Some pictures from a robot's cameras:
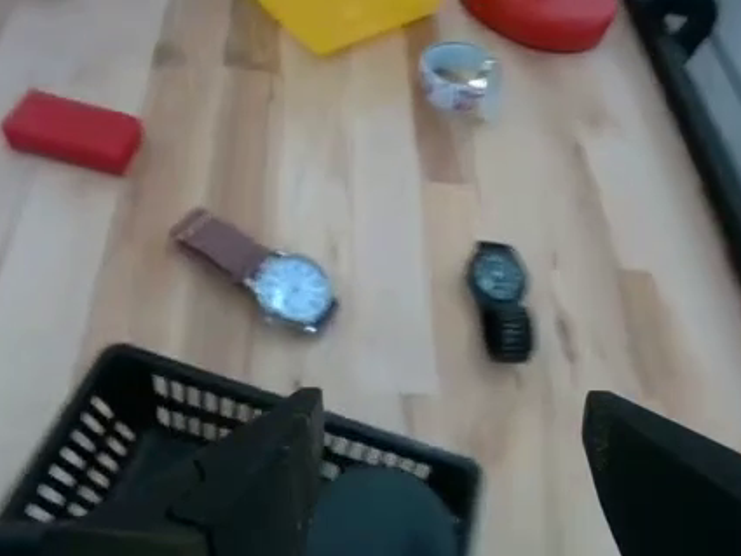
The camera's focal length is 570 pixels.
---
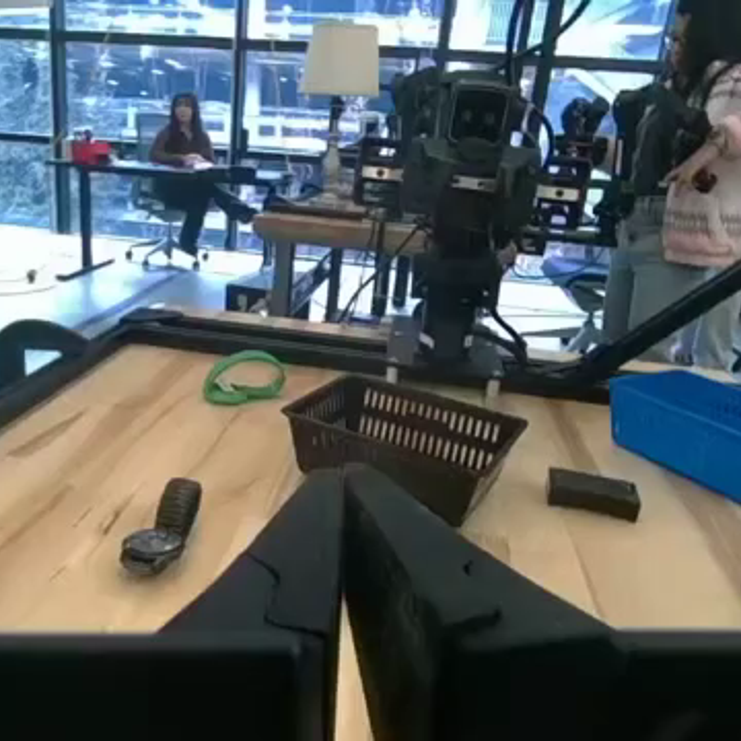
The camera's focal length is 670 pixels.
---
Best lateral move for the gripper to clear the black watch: right.
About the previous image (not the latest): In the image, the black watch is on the right.
